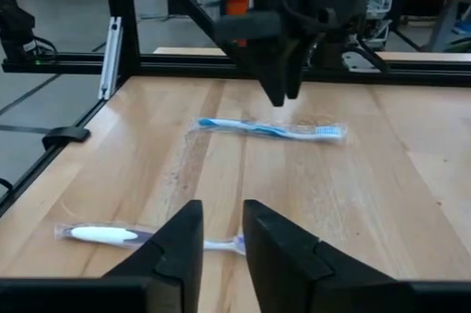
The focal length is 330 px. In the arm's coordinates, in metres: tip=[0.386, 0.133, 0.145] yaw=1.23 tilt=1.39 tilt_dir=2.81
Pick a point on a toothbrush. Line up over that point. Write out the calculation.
Toothbrush: pixel (333, 131)
Spot straight below the gripper: below the image
Offset right in the image ≈ 0.159 m
Offset up in the image ≈ 0.280 m
Image right, in the arm's axes = (cos(yaw), sin(yaw)) = (cos(1.23), sin(1.23)) = (0.334, 0.942)
Image up, in the arm's axes = (-sin(yaw), cos(yaw)) = (-0.942, 0.334)
Move = offset right × image right + offset up × image up = 0.159 × (0.334, 0.942) + 0.280 × (-0.942, 0.334) = (-0.211, 0.243) m
Goal = tip + move = (0.386, 0.133) + (-0.211, 0.243) = (0.175, 0.376) m
Length of the move = √((-0.211)² + 0.243²) = 0.322 m
Lined up before the move (within 0.02 m)? 0.322 ≥ 0.02, so no
